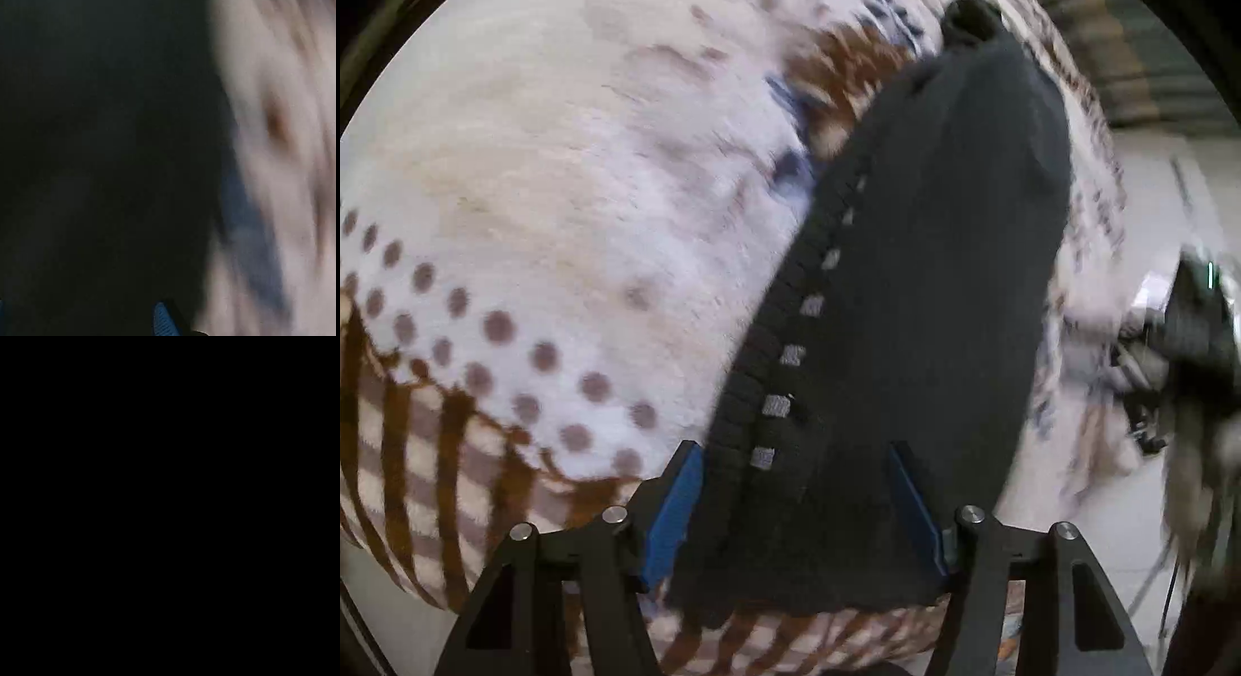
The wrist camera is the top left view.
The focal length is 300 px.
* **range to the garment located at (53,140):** 0.100 metres
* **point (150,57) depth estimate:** 0.103 metres
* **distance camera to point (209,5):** 0.104 metres
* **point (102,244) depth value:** 0.106 metres
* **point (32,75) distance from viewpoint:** 0.098 metres
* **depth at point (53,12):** 0.097 metres
